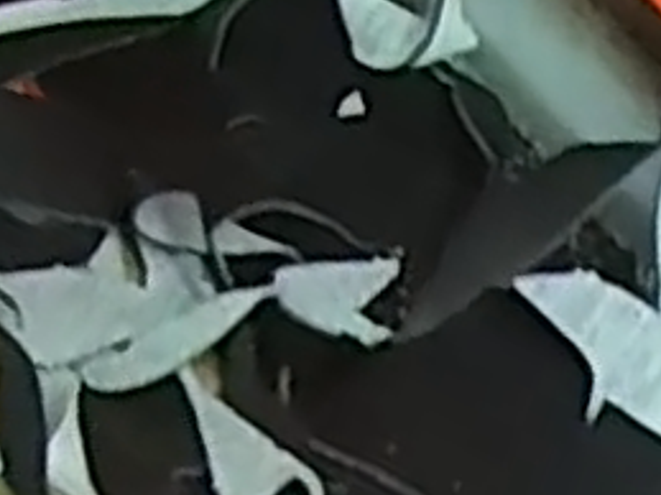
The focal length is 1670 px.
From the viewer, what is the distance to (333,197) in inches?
22.47

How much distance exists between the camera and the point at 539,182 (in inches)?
21.17

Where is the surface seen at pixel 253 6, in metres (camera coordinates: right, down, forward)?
(-0.027, -0.085, 0.587)

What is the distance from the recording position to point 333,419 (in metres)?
0.484

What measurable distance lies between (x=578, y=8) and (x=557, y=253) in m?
0.080

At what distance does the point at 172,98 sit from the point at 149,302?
0.094m

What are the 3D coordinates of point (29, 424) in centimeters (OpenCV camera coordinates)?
(-8.1, 4.7, 44.7)

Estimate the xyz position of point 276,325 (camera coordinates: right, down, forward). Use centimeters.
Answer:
(-1.6, 2.3, 48.9)

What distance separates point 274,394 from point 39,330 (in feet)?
0.233

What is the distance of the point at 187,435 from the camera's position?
0.478 m

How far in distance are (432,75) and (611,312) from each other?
0.376 feet

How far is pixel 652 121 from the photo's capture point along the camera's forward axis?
52.9 centimetres

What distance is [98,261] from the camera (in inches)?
20.31

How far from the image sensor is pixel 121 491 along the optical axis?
0.455m

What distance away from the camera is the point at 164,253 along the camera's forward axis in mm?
530

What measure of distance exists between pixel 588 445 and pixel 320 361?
0.082 metres

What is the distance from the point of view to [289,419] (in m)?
0.484

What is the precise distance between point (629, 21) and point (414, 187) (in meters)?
0.099
